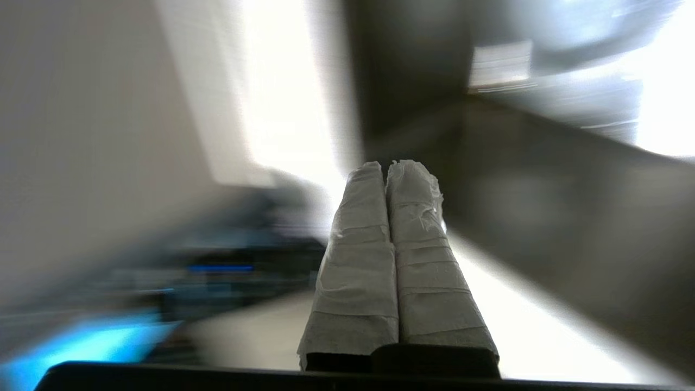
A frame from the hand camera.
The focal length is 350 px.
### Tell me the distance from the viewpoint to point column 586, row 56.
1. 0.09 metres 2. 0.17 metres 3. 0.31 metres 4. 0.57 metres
3

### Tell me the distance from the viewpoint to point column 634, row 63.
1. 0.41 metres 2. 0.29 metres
2

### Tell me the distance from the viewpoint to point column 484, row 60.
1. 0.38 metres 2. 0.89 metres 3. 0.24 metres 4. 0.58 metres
1

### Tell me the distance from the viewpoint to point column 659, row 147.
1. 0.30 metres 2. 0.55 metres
1

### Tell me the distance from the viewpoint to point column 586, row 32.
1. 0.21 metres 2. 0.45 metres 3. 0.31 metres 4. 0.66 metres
3

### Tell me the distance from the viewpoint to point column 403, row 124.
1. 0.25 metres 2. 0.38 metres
2

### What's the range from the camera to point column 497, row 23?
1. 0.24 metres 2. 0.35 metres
2

